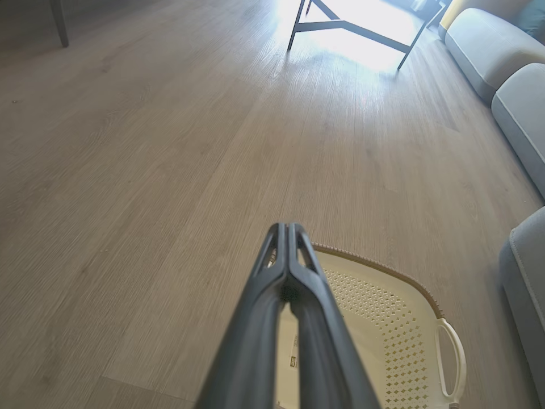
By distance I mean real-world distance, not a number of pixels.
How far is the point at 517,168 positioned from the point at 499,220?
1.575 ft

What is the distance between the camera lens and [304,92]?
1.077m

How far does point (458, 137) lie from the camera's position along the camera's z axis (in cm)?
117.2

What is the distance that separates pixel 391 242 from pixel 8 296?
0.762 meters

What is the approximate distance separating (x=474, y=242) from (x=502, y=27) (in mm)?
1736

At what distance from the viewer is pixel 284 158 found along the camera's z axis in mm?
802

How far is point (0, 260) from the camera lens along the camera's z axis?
1.599 feet

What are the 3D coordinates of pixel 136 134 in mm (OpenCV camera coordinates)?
(-349, -180, 733)

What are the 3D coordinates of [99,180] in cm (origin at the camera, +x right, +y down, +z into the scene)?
(-37.4, -5.2, 62.4)

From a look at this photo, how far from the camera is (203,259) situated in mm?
560

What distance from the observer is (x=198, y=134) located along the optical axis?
78.5 centimetres

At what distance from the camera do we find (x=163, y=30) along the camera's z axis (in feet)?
3.677

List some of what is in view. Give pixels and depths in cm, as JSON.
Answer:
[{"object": "dark-legged table", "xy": [353, 28], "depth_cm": 139.8}]

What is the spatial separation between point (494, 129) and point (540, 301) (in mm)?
1185

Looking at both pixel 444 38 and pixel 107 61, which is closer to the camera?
pixel 107 61

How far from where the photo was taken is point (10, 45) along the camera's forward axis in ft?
2.799

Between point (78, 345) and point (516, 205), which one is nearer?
point (78, 345)

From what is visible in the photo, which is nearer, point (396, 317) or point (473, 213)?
point (396, 317)
